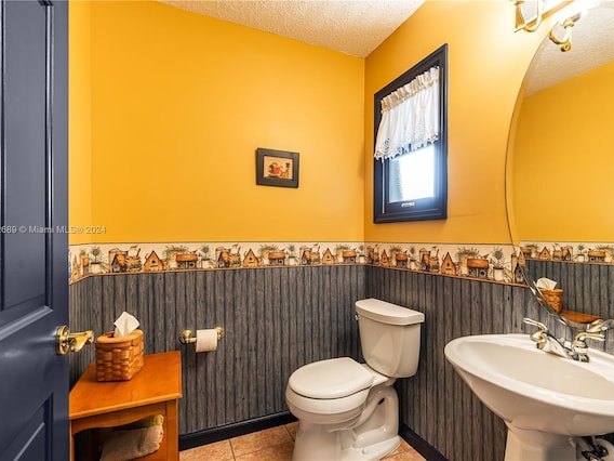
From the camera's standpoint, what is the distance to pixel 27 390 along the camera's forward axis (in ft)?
2.01

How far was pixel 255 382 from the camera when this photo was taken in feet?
6.28

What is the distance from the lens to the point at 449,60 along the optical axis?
1530 mm

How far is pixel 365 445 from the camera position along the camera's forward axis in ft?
5.48

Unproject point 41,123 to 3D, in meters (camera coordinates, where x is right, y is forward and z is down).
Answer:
(-0.61, 0.71, -0.25)

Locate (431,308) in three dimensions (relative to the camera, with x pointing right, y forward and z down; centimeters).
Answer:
(68, 162, 42)

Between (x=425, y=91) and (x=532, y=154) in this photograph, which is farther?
(x=425, y=91)

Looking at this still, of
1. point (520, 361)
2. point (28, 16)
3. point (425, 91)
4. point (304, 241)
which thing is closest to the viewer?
point (28, 16)

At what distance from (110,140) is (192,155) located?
0.41 m

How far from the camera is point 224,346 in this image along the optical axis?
185 centimetres

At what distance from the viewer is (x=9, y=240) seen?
0.57 metres

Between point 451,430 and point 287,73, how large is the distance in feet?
7.42

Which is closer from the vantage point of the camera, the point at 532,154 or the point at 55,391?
the point at 55,391

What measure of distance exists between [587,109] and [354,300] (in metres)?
1.59

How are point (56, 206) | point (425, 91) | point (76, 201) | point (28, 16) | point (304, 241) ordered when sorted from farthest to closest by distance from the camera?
point (304, 241), point (425, 91), point (76, 201), point (56, 206), point (28, 16)

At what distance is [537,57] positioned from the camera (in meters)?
1.15

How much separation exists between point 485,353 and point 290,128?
5.39ft

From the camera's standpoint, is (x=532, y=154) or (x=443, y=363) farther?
(x=443, y=363)

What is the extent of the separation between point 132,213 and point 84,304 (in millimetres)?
504

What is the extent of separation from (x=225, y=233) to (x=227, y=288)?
336 millimetres

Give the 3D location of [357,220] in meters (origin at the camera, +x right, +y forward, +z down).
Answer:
(0.37, 2.22, -0.07)

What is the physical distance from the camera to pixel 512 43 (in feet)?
4.06

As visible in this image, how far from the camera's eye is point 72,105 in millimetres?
1335
